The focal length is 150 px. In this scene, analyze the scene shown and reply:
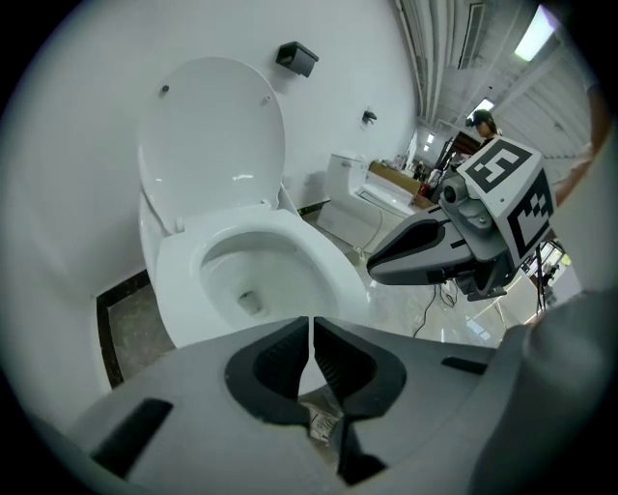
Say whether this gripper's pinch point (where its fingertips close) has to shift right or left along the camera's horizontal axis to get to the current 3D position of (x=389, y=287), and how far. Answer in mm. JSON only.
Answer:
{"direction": "right", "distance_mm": 571}

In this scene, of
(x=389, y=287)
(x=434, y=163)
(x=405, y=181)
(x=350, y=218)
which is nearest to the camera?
(x=389, y=287)

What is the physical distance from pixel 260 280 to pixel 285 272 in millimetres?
108

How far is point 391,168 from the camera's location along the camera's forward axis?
1.869 meters

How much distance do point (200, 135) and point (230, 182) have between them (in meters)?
0.137

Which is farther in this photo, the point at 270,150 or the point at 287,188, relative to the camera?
the point at 287,188

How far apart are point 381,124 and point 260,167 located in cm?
217.0

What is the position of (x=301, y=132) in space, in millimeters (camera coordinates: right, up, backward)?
(-36, 722, -803)

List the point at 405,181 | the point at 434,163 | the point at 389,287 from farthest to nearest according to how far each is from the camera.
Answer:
the point at 434,163, the point at 405,181, the point at 389,287

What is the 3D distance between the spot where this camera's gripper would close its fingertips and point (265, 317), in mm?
395

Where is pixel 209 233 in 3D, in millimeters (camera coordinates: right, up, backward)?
(-220, 26, -292)

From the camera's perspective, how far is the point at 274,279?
0.475 metres

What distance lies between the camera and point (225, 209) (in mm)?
360

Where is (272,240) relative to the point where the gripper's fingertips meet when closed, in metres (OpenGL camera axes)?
(-0.104, 0.067, -0.291)

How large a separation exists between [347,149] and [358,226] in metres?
0.854

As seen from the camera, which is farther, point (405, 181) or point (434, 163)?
point (434, 163)

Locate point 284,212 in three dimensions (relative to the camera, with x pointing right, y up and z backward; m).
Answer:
(-0.069, 0.099, -0.428)

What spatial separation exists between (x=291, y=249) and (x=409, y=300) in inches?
37.82

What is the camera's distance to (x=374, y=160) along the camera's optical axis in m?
2.058

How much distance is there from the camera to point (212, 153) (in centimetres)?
28.1

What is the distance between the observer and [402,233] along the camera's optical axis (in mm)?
158

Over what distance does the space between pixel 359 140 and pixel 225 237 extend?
175.6 cm

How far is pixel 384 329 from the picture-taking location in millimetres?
669

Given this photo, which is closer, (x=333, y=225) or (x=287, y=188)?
(x=287, y=188)

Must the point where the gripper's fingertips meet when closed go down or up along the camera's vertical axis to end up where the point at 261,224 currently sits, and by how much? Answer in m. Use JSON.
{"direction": "up", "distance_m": 0.106}

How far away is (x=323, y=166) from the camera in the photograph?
1.199m

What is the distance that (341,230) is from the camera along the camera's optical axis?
4.059ft
